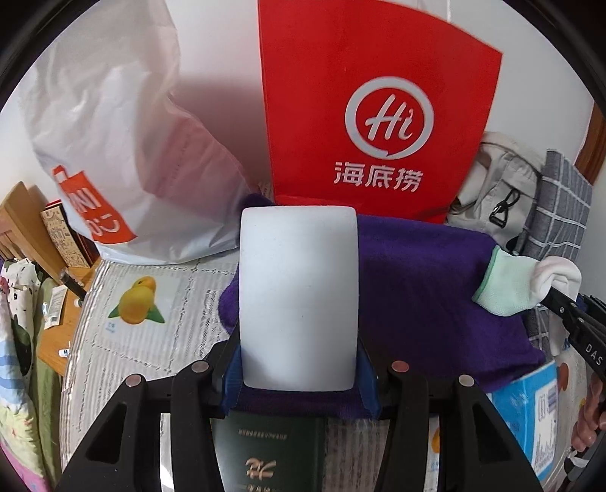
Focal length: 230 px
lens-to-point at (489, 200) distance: 23 cm
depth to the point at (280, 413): 14 cm
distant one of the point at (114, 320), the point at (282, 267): The point at (114, 320)
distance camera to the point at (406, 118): 16 cm
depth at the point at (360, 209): 26 cm
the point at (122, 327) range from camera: 21 cm
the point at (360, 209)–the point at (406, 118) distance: 12 cm
